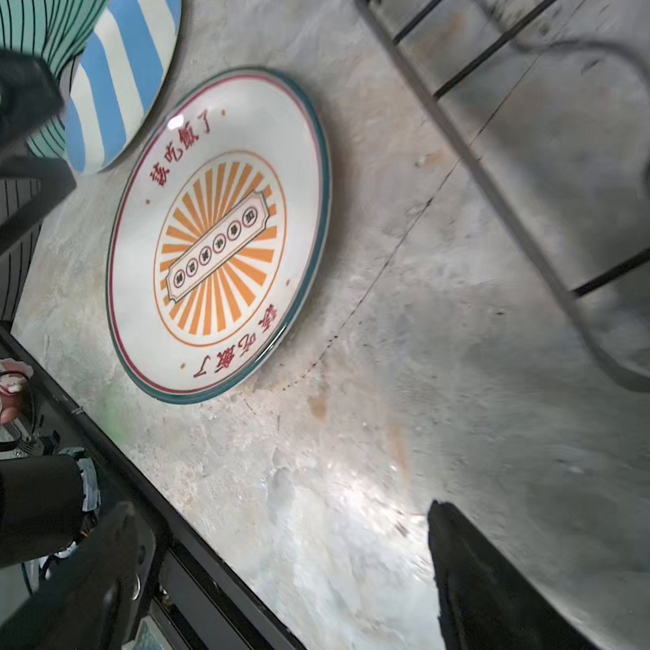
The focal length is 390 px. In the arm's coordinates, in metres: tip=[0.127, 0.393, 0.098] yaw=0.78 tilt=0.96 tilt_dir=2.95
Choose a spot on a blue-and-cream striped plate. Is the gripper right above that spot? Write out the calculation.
Blue-and-cream striped plate: pixel (127, 57)
Where the gripper would land: (414, 479)
Error right in the image ≈ -0.254 m
Error up in the image ≈ 0.354 m
Image right, in the arm's axes = (cos(yaw), sin(yaw)) = (cos(0.78), sin(0.78)) = (0.711, 0.703)
Image up, in the arm's axes = (-sin(yaw), cos(yaw)) = (-0.703, 0.711)
Move = error right · image right + error up · image up = -0.254 · (0.711, 0.703) + 0.354 · (-0.703, 0.711) = (-0.429, 0.073) m
New position = tip + move = (0.127, 0.393) + (-0.429, 0.073) = (-0.302, 0.466) m
Distance to move = √((-0.429)² + 0.073²) = 0.435 m
Lined up (within 0.02 m)? 0.435 ≥ 0.02, so no
